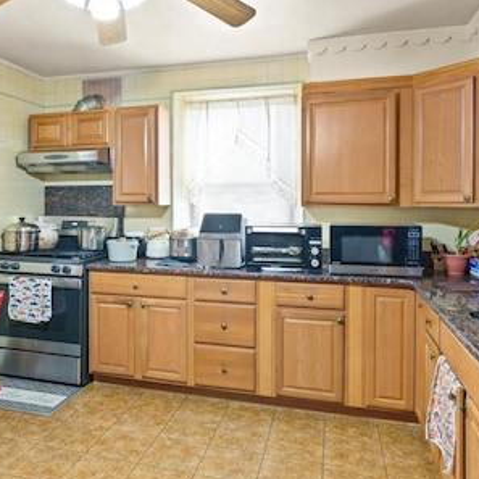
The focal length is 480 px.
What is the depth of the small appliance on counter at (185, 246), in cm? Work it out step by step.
Edge pixels: (183, 229), (183, 262)
Physical size ≈ 24.6 cm
Size in the image = 262 - 229 = 33 px
Depth = focal length × physical size / size in the image = 480 × 24.6 / 33 = 357.8 cm
